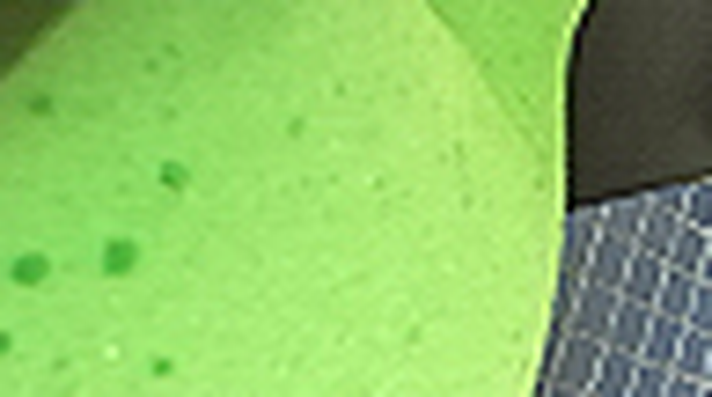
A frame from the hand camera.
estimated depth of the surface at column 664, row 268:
62cm
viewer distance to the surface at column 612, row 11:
30cm
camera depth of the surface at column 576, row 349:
57cm
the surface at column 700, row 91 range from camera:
34cm
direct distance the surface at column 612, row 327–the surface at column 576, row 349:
5cm
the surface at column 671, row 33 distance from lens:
32cm
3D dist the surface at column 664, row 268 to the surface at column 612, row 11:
41cm
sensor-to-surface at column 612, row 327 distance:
59cm
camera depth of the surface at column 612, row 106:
31cm
